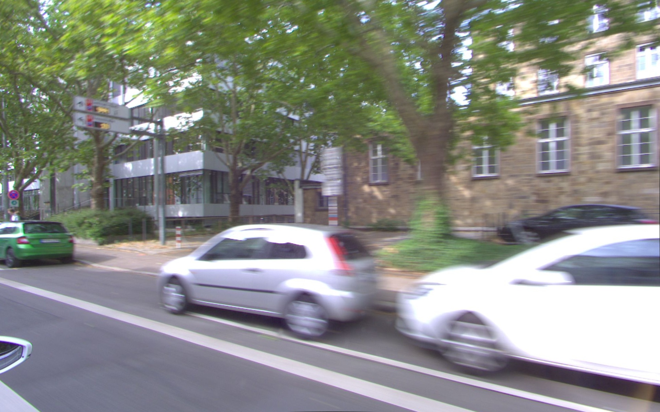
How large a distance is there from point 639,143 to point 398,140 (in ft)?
40.1

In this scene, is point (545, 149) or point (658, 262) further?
point (545, 149)

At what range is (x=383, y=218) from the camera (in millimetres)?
24609

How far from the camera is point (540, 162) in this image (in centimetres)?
1965

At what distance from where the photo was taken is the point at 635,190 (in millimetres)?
17309

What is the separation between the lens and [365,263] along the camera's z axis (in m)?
4.59

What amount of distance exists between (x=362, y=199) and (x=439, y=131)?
1738 centimetres

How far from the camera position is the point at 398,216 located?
24.0 meters

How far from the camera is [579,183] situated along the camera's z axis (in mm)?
18514

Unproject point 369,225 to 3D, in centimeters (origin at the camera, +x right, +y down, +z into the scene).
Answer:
(289, 96, 2524)

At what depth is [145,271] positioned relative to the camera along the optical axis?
997 cm

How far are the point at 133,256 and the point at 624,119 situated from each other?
79.8 feet

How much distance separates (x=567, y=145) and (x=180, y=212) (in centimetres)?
3169

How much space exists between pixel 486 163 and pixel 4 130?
34.2 m

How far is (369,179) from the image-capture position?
2524 cm

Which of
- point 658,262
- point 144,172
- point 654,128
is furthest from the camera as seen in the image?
point 144,172

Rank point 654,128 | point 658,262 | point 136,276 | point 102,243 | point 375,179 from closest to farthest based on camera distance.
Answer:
point 658,262 < point 136,276 < point 102,243 < point 654,128 < point 375,179

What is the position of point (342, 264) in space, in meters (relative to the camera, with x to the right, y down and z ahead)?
(0.15, 0.64, 4.32)

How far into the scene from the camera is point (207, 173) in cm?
3269

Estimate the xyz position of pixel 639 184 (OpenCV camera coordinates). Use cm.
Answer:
(1576, -137, 1723)

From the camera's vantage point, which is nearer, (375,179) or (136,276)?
(136,276)

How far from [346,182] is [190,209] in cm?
1606

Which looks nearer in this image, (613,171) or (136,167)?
(613,171)
